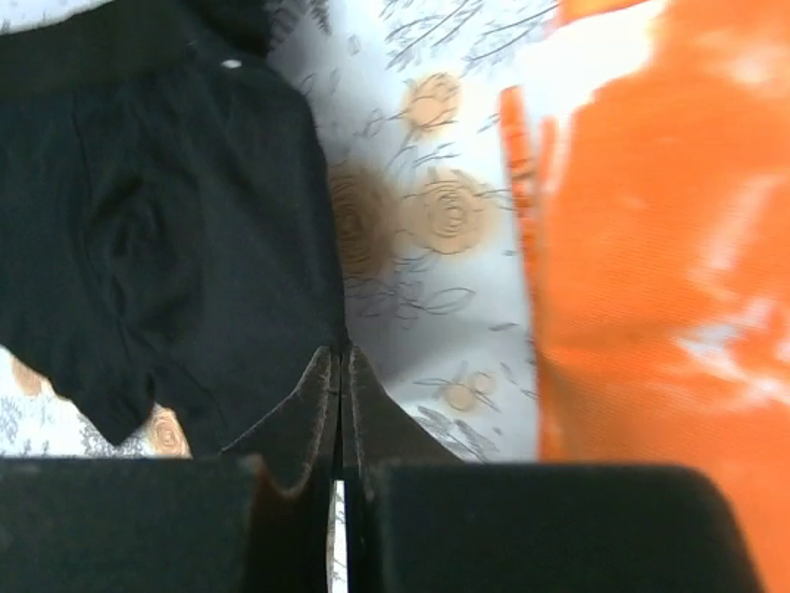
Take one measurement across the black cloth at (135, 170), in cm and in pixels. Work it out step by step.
Physical span ≈ 22.1 cm
Opposite edges: (103, 6), (188, 439)
Span in the image = sqrt((188 - 103)^2 + (439 - 6)^2) = 441 px
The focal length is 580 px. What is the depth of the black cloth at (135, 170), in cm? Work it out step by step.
Distance = focal length * physical span / span in the image = 580 * 22.1 / 441 = 29.1 cm
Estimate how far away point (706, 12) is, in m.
0.110
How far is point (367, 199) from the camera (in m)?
0.222
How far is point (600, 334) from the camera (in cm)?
13.8
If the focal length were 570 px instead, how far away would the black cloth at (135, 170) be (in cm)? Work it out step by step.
Distance = focal length * physical span / span in the image = 570 * 22.1 / 441 = 28.6 cm
